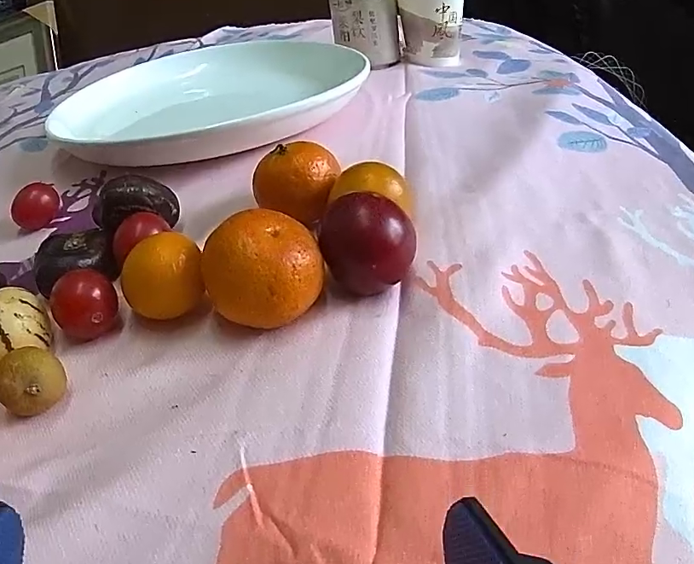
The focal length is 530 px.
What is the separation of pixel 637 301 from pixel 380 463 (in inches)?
5.66

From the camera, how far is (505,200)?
0.272m

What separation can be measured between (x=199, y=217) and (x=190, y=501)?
17.2 cm

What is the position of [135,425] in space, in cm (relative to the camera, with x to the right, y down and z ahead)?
(-7.2, 4.9, 16.6)

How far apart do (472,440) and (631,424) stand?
0.201 ft

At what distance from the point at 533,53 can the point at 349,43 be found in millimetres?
196

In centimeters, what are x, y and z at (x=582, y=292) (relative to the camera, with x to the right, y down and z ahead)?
(10.5, 0.1, 21.7)

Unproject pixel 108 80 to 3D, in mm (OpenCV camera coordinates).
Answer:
(-213, -198, 435)

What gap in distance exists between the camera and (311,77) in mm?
436

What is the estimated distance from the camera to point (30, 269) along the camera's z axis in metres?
0.251

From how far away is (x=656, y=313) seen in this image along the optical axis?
0.673ft

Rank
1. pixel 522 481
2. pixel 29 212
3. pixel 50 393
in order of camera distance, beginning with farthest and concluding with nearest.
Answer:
pixel 29 212, pixel 50 393, pixel 522 481

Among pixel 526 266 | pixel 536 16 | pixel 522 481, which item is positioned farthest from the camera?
pixel 536 16

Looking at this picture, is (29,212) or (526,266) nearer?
(526,266)

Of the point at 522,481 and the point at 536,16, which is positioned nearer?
the point at 522,481

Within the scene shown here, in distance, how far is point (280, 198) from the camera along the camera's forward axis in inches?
9.76

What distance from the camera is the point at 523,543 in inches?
5.11

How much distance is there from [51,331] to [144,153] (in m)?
0.137

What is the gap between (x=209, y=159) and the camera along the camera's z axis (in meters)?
0.332

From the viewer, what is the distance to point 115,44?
1.146 m

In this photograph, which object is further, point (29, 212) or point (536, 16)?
point (536, 16)

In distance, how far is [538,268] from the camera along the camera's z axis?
230mm

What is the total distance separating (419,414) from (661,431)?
9.1cm
